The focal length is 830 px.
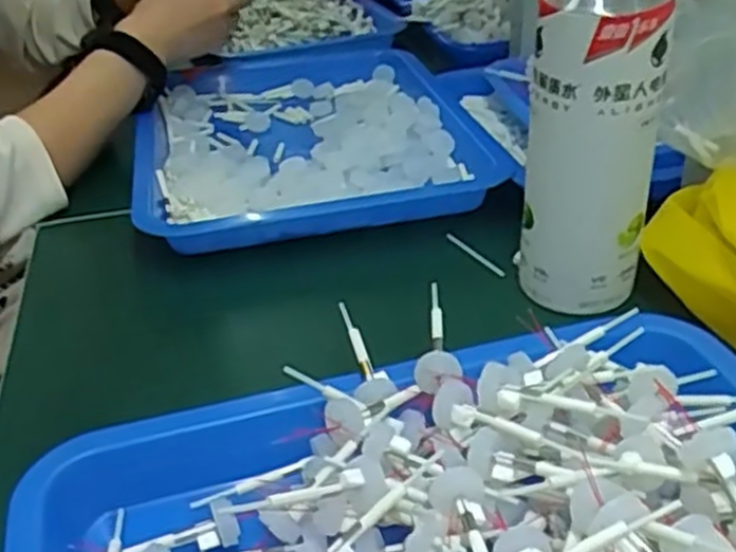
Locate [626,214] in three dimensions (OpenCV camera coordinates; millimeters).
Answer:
(141, -34, 453)

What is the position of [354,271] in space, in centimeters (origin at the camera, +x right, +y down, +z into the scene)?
(-0.9, -0.3, 53.2)

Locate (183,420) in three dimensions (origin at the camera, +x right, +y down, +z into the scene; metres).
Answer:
(-0.084, 0.066, 0.375)

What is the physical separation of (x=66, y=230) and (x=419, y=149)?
0.279m

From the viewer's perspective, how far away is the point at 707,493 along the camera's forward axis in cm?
32.2

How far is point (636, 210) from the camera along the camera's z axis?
45.4 cm

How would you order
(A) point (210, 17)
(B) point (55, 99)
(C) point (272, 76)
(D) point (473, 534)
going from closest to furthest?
1. (D) point (473, 534)
2. (B) point (55, 99)
3. (A) point (210, 17)
4. (C) point (272, 76)

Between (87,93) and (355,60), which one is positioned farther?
(355,60)

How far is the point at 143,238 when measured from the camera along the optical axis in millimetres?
552

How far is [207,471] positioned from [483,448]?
0.425 feet

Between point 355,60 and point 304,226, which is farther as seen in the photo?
point 355,60

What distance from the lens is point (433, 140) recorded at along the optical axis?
66.6 centimetres

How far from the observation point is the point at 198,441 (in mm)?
376

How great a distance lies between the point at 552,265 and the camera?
1.574ft

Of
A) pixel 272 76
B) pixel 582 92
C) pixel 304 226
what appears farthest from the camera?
pixel 272 76

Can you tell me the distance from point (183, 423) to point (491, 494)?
141mm

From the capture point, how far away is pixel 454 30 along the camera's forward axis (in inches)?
34.56

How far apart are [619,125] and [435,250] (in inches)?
6.34

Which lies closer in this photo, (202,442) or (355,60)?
(202,442)

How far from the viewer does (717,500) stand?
321 mm

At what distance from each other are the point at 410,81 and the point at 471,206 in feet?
0.886

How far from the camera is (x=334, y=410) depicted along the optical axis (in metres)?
0.354
